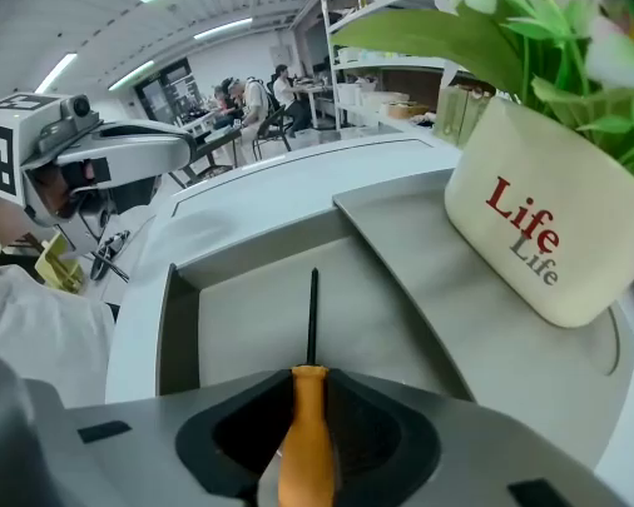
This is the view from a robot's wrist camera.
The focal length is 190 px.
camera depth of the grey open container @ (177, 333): 0.103 m
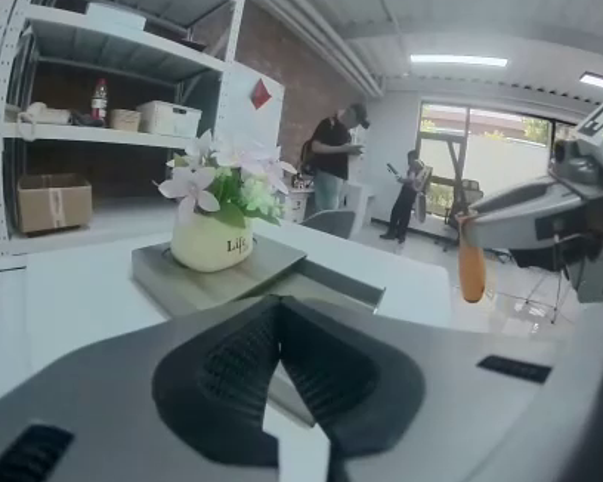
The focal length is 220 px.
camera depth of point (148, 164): 1.277 m
